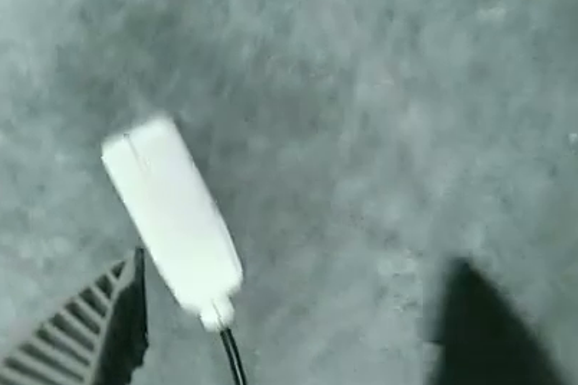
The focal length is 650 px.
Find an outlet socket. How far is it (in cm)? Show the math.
Location: (174, 221)
Edges: (131, 129), (230, 322)
Apparent size = sqrt((230 - 131)^2 + (322 - 129)^2) = 217 px
True size ≈ 6.0 cm
Depth = focal length * true size / apparent size = 650 * 6.0 / 217 = 18.0 cm
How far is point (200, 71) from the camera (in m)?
0.174
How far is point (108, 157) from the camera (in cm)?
17.4
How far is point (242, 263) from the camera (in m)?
0.179
